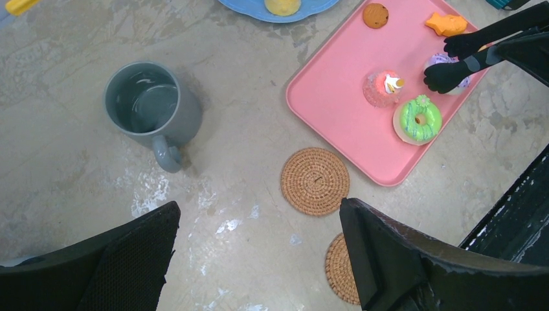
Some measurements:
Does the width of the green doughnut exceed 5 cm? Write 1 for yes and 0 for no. 1
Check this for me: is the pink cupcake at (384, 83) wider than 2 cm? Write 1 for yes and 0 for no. 1
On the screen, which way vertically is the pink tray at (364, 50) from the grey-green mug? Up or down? Up
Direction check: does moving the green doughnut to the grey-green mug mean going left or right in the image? Left
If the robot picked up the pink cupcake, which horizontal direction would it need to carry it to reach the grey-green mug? Left
